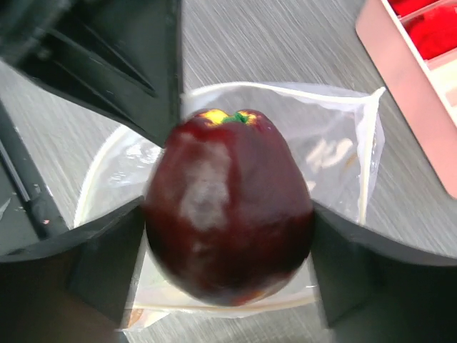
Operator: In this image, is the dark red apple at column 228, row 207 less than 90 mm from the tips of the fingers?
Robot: Yes
